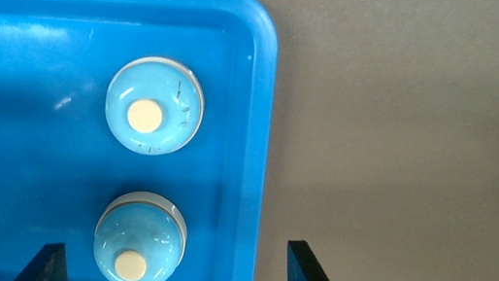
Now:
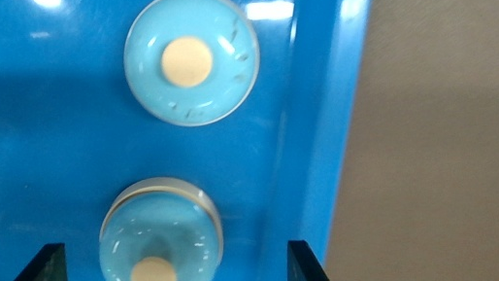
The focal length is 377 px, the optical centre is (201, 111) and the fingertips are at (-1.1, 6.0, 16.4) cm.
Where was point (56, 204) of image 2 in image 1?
[62, 212]
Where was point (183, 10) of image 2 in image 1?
[144, 77]
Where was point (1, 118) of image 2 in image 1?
[20, 152]
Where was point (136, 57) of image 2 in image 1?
[112, 110]
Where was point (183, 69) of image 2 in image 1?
[143, 121]
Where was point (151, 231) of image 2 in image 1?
[129, 232]
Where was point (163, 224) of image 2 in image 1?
[137, 227]
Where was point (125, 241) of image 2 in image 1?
[111, 240]
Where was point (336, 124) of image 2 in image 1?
[257, 153]
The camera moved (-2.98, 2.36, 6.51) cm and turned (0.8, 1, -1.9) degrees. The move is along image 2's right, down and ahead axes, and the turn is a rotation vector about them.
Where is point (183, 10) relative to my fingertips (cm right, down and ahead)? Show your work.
In image 1: (144, 77)
Lens distortion: small
Corrected for the turn = (144, 77) rotated by (-0.8, -1, 1.9) degrees = (138, 80)
Shift in y = 80 - 10 = 70 px
Pixels from centre = 80 - 111 = -31 px
Depth = (focal length · move down - pixels from centre · move ahead) / shift = (377 · 2.36 - (-31) · 6.51) / 70 = (889.72 - (-201.81)) / 70 = 1091.53 / 70 = 15.6 cm
Right of the camera = (x - centre x) · depth / focal length = (183 - 201) · 15.6 / 377 = -0.7 cm
Down from the camera = (y - centre y) · depth / focal length = (10 - 111) · 15.6 / 377 = -4.2 cm
Offset = (right, down, depth) - fingertips = (-0.7, -4.2, 15.6) - (-1.1, 6.0, 16.4) = (0.4, -10.2, -0.8) cm
Between the fingers? no
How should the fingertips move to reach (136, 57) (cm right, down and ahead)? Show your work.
In image 1: (112, 110)
Lens distortion: small
Corrected for the turn = (112, 110) rotated by (-0.8, -1, 1.9) degrees = (105, 112)
Shift in y = 112 - 57 = 55 px
Pixels from centre = 112 - 111 = 1 px
Depth = (focal length · move down - pixels from centre · move ahead) / shift = (377 · 2.36 - 1 · 6.51) / 55 = (889.72 - 6.51) / 55 = 883.21 / 55 = 16.1 cm
Right of the camera = (x - centre x) · depth / focal length = (136 - 201) · 16.1 / 377 = -2.8 cm
Down from the camera = (y - centre y) · depth / focal length = (57 - 111) · 16.1 / 377 = -2.3 cm
Offset = (right, down, depth) - fingertips = (-2.8, -2.3, 16.1) - (-1.1, 6.0, 16.4) = (-1.7, -8.3, -0.3) cm
Between the fingers? no
